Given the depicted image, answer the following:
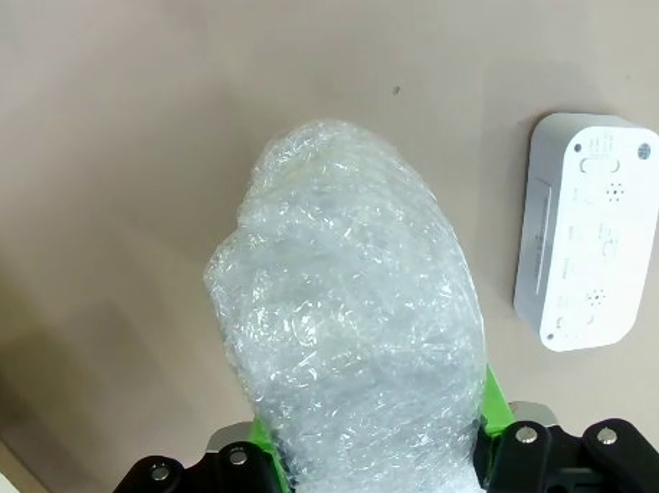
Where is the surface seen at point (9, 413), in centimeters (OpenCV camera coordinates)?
(-25.8, 13.5, 35.0)

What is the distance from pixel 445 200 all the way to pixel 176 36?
179mm

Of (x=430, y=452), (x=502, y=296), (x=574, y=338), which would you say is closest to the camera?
(x=430, y=452)

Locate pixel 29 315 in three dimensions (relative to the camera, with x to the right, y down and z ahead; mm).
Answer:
(-208, 48, 318)

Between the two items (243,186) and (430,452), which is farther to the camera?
(243,186)

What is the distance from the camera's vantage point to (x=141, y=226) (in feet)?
0.98

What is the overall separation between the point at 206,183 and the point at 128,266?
0.247ft

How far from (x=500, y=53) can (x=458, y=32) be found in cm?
2.7

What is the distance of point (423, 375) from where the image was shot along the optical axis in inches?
4.33

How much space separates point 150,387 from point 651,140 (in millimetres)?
353

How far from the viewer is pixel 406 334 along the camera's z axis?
10.8 centimetres

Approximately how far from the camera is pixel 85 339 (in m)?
0.33

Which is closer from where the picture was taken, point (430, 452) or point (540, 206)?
point (430, 452)

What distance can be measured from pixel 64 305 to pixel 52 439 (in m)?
0.13

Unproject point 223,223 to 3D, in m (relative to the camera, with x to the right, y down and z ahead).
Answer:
(-0.062, -0.013, 0.299)

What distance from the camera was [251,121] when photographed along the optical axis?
27.8 centimetres

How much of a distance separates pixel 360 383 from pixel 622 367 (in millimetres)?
340

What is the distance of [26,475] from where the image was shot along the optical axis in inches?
14.49

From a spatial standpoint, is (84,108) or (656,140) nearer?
(656,140)

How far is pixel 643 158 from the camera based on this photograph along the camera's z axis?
0.809 feet

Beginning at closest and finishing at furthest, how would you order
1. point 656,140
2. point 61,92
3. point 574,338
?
1. point 656,140
2. point 61,92
3. point 574,338

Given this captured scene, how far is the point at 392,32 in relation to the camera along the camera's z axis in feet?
0.86

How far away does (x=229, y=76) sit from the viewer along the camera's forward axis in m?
0.27
